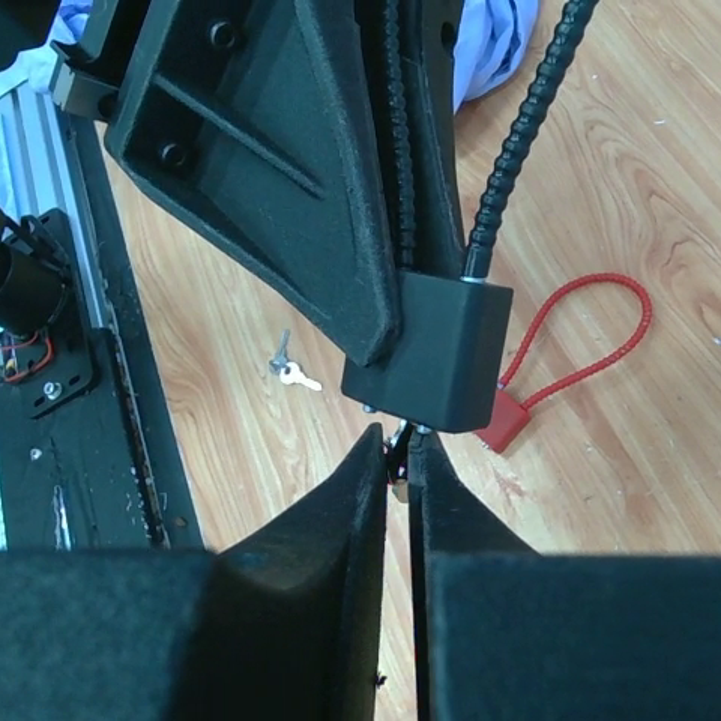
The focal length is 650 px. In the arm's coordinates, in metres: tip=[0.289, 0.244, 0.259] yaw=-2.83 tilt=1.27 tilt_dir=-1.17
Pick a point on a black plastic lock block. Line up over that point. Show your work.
Black plastic lock block: pixel (428, 383)
Spot straight below the gripper: (404, 441)
Error right in the image ≈ 0.011 m
Error up in the image ≈ 0.006 m
Image right, in the arm's axes = (cos(yaw), sin(yaw)) = (cos(-2.83), sin(-2.83)) = (-0.952, -0.307)
Image up, in the arm's axes = (-sin(yaw), cos(yaw)) = (0.307, -0.952)
Move = error right × image right + error up × image up = 0.011 × (-0.952, -0.307) + 0.006 × (0.307, -0.952) = (-0.009, -0.009) m
Goal = tip + move = (0.289, 0.244) + (-0.009, -0.009) = (0.280, 0.235) m
Distance to move = √((-0.009)² + (-0.009)²) = 0.013 m
Lined up before moving (within 0.02 m)? 0.013 < 0.02, so yes
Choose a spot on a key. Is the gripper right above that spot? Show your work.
Key: pixel (292, 374)
Spot straight below the gripper: (404, 441)
Error right in the image ≈ -0.170 m
Error up in the image ≈ 0.125 m
Image right, in the arm's axes = (cos(yaw), sin(yaw)) = (cos(-2.83), sin(-2.83)) = (-0.952, -0.307)
Image up, in the arm's axes = (-sin(yaw), cos(yaw)) = (0.307, -0.952)
Move = error right × image right + error up × image up = -0.170 × (-0.952, -0.307) + 0.125 × (0.307, -0.952) = (0.200, -0.067) m
Goal = tip + move = (0.289, 0.244) + (0.200, -0.067) = (0.489, 0.177) m
Distance to move = √(0.200² + (-0.067)²) = 0.211 m
Lined up (within 0.02 m)? 0.211 ≥ 0.02, so no
